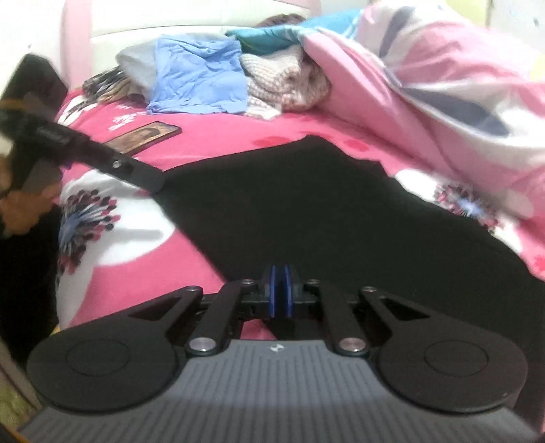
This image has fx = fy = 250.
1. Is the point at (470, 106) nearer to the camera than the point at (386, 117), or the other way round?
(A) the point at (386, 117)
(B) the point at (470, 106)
B
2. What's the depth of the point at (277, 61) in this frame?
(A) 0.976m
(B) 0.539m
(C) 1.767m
B
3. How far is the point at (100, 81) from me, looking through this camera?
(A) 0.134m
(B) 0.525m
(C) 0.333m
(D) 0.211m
B
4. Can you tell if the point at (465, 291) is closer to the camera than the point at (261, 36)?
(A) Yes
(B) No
A
